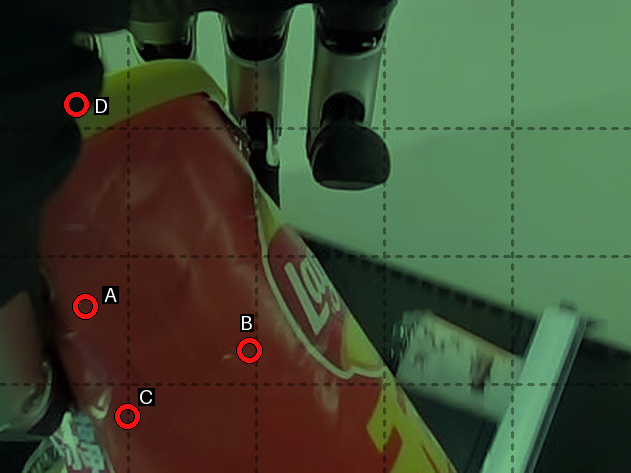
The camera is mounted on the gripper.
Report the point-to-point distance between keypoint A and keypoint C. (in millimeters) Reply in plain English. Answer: 19 millimetres
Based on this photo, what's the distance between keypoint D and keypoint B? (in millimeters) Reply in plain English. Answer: About 50 millimetres, straight-line.
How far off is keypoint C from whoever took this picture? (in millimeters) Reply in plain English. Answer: Depth: 79 millimetres.
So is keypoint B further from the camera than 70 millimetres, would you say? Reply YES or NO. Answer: YES
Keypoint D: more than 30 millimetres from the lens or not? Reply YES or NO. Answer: YES
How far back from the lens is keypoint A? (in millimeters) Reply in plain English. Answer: Estimated at 76 millimetres.
